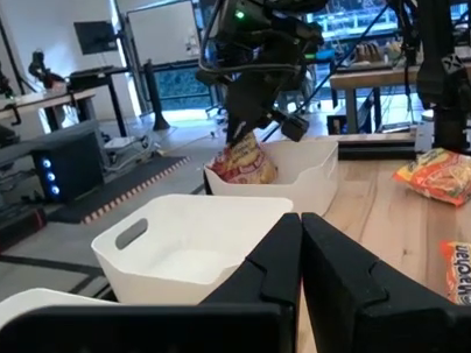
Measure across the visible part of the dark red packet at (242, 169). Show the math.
Physical span ≈ 8.3 cm
Endpoints: (226, 181), (266, 152)
Span in pixels = √((266 - 226)² + (181 - 152)²) = 49 px
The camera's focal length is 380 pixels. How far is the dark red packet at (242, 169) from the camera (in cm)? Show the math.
Distance from the camera = focal length × physical span / span in pixels = 380 × 8.3 / 49 = 64.4 cm
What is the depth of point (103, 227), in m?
2.778
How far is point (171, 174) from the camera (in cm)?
373.0
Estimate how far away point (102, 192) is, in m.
3.570
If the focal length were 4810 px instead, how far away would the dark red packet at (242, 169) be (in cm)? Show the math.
Distance from the camera = focal length × physical span / span in pixels = 4810 × 8.3 / 49 = 814.8 cm
